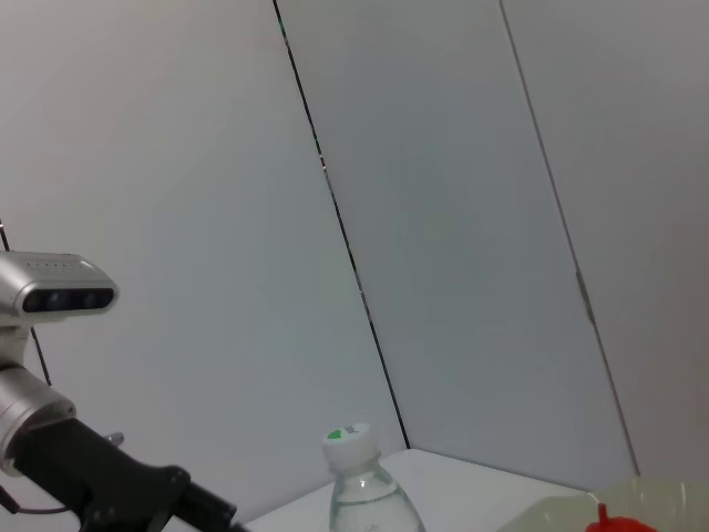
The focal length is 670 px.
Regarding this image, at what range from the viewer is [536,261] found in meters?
0.63

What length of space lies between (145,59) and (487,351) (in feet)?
1.77

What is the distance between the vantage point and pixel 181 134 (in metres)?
0.84

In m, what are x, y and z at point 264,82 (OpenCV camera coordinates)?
(-0.129, -0.244, 0.890)

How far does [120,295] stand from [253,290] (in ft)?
0.53

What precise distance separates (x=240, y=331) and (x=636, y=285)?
19.61 inches

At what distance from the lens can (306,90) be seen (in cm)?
90.5

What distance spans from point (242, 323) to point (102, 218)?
0.687 feet

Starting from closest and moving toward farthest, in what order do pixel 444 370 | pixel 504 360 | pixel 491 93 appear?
pixel 491 93
pixel 504 360
pixel 444 370

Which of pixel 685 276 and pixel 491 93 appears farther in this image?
pixel 491 93

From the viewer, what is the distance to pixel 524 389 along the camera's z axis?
2.277ft

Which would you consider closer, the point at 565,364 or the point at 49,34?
the point at 565,364

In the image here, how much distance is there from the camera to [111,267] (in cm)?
79.9

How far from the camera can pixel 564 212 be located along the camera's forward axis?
58.2 cm

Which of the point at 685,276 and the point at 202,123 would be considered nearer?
the point at 685,276

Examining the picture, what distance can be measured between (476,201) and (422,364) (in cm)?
26.2

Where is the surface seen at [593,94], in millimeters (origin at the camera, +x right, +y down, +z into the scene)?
(179, -134, 524)

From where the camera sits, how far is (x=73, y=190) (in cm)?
78.6

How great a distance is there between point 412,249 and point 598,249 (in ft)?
0.90

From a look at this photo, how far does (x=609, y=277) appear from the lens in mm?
559

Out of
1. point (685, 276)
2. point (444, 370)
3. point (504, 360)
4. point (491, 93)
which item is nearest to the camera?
point (685, 276)

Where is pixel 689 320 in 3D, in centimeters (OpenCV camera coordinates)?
(24.5, 4.0, 50.6)

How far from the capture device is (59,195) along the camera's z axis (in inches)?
30.71
